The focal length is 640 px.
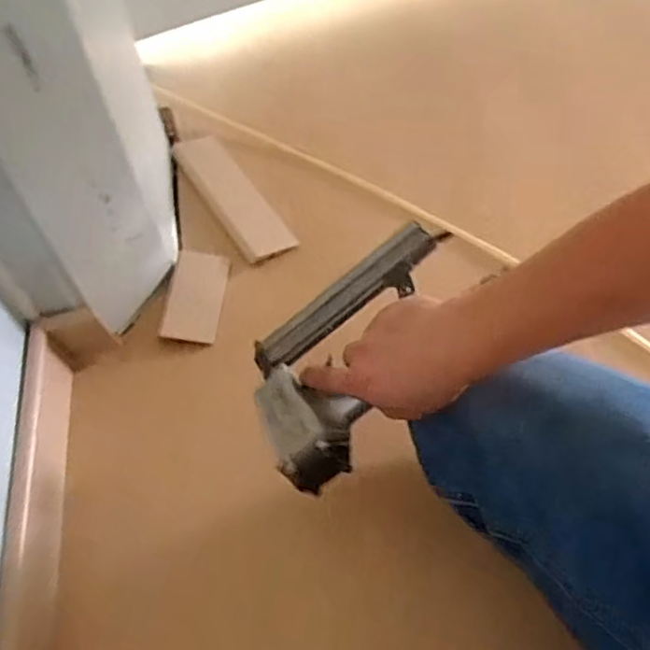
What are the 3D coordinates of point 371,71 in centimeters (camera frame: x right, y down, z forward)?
(9.2, -50.2, 127.7)

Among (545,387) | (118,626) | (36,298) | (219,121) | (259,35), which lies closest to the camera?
(545,387)

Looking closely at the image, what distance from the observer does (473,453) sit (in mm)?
524

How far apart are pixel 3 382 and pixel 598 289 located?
584 millimetres

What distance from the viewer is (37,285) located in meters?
0.687

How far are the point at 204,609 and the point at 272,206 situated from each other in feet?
1.663

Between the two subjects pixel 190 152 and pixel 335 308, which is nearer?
pixel 335 308

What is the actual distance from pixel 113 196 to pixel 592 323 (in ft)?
1.641

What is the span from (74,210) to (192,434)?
0.863ft

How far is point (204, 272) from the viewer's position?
832 mm

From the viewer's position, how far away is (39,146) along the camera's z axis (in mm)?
592

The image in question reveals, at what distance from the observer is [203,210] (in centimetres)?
87.7

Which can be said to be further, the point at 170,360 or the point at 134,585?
the point at 170,360

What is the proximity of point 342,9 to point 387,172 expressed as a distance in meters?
0.336

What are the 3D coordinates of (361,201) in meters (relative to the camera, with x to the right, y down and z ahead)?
(0.050, -0.168, 0.873)

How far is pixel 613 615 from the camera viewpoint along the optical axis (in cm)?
42.8

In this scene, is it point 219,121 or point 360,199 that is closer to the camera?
point 360,199

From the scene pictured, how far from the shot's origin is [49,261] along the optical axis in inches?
26.25

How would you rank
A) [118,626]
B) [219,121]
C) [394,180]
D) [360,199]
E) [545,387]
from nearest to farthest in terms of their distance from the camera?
1. [545,387]
2. [118,626]
3. [360,199]
4. [219,121]
5. [394,180]

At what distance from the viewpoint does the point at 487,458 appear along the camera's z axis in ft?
1.689

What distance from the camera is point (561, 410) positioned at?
1.608 ft

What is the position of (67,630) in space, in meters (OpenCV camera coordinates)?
(-0.240, 0.285, 0.601)

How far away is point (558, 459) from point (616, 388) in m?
0.074
